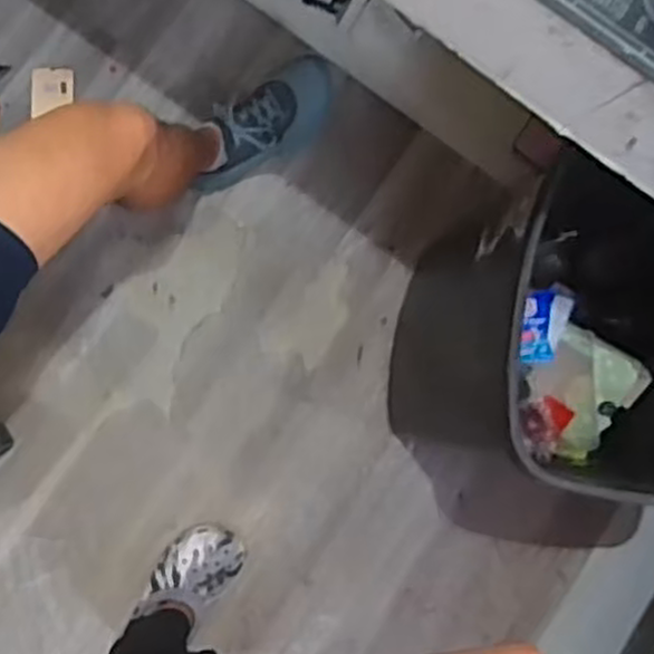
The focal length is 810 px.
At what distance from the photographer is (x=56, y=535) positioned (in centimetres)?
122.3

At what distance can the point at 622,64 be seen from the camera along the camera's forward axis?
25.98 inches

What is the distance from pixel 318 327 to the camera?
137.3 centimetres

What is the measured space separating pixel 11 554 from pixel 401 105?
3.176 ft

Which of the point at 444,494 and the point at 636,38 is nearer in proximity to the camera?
the point at 636,38

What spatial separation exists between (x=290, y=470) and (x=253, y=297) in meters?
0.29

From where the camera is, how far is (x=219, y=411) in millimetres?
1327

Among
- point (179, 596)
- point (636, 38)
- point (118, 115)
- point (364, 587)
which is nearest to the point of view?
point (636, 38)

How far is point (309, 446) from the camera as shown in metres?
1.36

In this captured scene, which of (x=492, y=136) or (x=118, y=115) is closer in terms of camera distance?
(x=118, y=115)

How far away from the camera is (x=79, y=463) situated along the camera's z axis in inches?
49.08

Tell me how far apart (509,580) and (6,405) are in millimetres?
875

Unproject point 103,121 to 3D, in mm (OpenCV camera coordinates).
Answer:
(-232, -209, 805)

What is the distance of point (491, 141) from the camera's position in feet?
4.47

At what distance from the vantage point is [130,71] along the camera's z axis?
4.298 feet

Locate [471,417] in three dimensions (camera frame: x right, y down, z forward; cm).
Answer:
(22.7, 15.3, 140.3)

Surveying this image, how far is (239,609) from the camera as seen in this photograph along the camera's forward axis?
50.85 inches

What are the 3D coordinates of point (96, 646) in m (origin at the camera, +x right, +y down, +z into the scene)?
(-0.361, 0.495, 1.204)

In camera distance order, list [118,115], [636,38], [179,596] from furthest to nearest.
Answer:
[179,596] > [118,115] > [636,38]

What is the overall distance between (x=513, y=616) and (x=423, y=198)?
0.71m

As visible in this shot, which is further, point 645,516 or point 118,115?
point 645,516

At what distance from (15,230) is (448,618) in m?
0.97

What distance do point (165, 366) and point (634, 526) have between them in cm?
80.8
